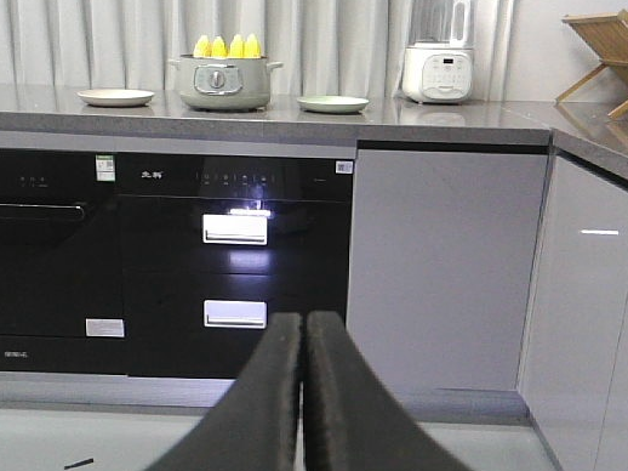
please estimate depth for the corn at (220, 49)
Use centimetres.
About 163.3 cm
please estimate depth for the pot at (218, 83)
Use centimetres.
About 147.5 cm
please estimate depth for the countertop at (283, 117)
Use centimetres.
About 148.6 cm
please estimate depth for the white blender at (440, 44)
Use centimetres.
About 181.6 cm
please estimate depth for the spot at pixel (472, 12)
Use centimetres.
About 177.5 cm
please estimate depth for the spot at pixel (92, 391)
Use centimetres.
About 168.0 cm
